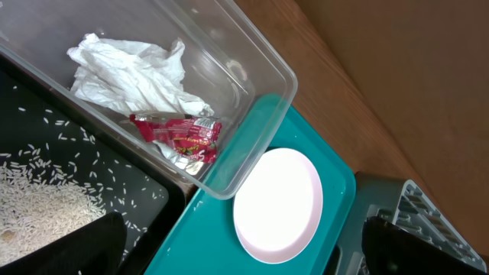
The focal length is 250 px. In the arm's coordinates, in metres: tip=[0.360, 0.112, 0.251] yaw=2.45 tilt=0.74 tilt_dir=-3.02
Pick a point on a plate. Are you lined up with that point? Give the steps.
Plate: pixel (277, 208)
Going straight down, the gripper lands at: (137, 173)
Offset right in the picture ≈ 0.224 m
Offset up in the picture ≈ -0.068 m
Picture right, in the arm's axes = (cos(yaw), sin(yaw)) = (cos(2.45), sin(2.45)) = (-0.770, 0.638)
Picture up, in the arm's axes = (-sin(yaw), cos(yaw)) = (-0.638, -0.770)
Move = offset right * picture right + offset up * picture up = 0.224 * (-0.770, 0.638) + (-0.068) * (-0.638, -0.770) = (-0.129, 0.195) m
New position = tip + move = (0.360, 0.112) + (-0.129, 0.195) = (0.231, 0.307) m
Distance to move = sqrt((-0.129)^2 + 0.195^2) = 0.234 m
Lined up (within 0.02 m)? 0.234 >= 0.02, so no
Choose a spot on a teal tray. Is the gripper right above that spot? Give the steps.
Teal tray: pixel (201, 249)
Going straight down, the gripper lands at: (137, 173)
Offset right in the picture ≈ 0.088 m
Offset up in the picture ≈ -0.111 m
Picture right, in the arm's axes = (cos(yaw), sin(yaw)) = (cos(2.45), sin(2.45)) = (-0.770, 0.638)
Picture up, in the arm's axes = (-sin(yaw), cos(yaw)) = (-0.638, -0.770)
Move = offset right * picture right + offset up * picture up = 0.088 * (-0.770, 0.638) + (-0.111) * (-0.638, -0.770) = (0.003, 0.142) m
New position = tip + move = (0.360, 0.112) + (0.003, 0.142) = (0.363, 0.254) m
Distance to move = sqrt(0.003^2 + 0.142^2) = 0.142 m
Lined up (within 0.02 m)? 0.142 >= 0.02, so no
